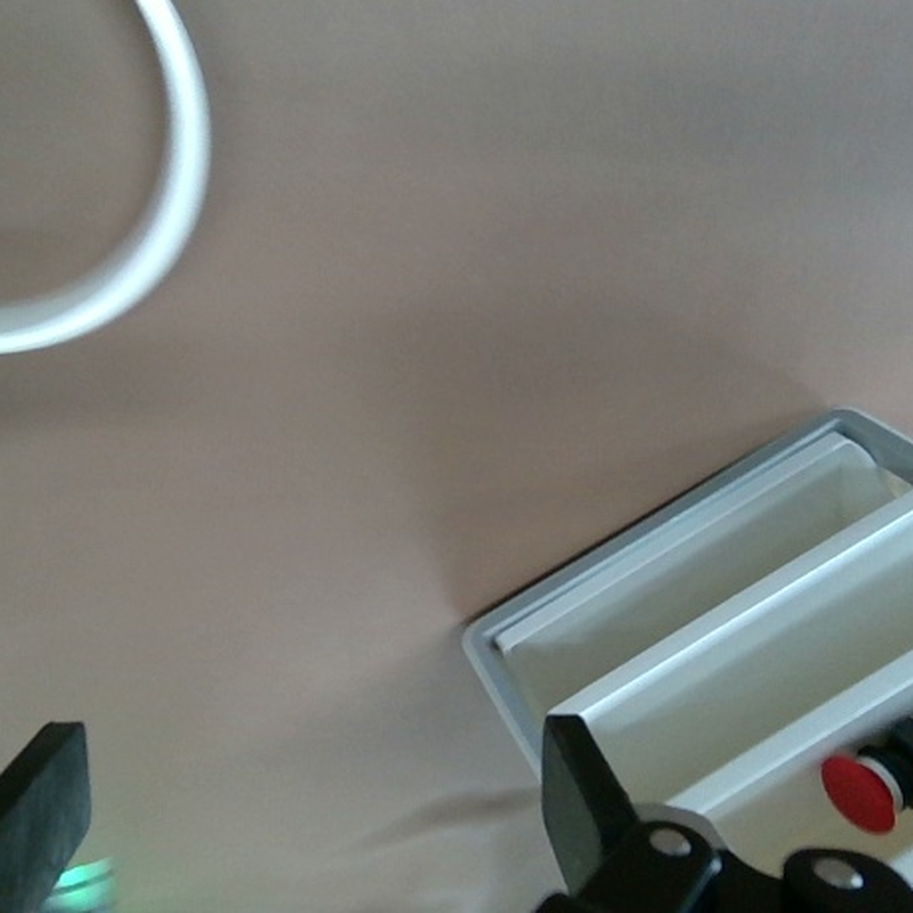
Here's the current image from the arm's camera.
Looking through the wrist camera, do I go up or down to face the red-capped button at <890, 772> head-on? down
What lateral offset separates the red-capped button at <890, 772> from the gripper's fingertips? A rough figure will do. right 254 mm
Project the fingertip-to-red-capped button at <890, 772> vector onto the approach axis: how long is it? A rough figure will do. 184 mm
